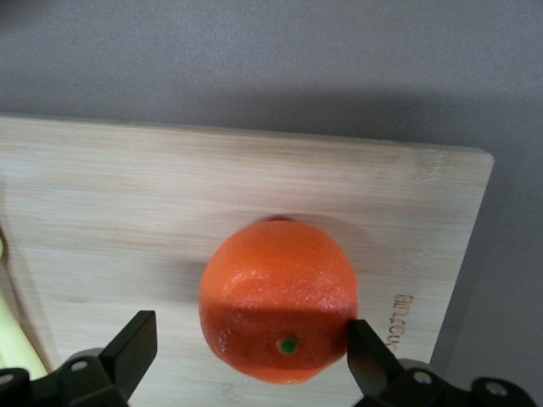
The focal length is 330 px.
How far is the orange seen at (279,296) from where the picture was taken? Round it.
Roughly 13 cm from the viewpoint.
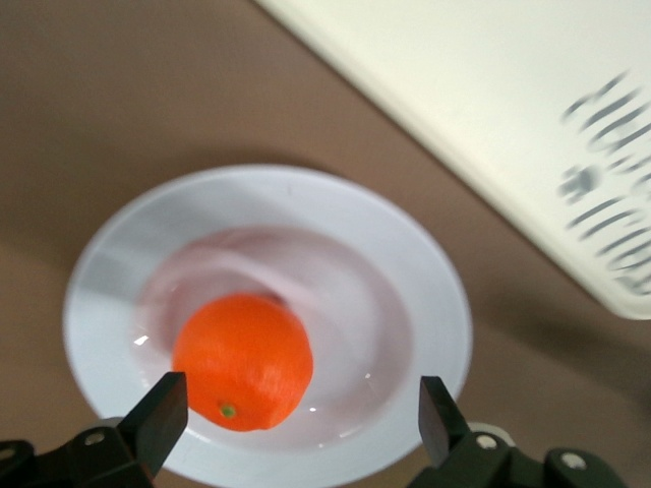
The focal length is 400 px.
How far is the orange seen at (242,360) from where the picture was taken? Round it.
Roughly 18 cm from the viewpoint.
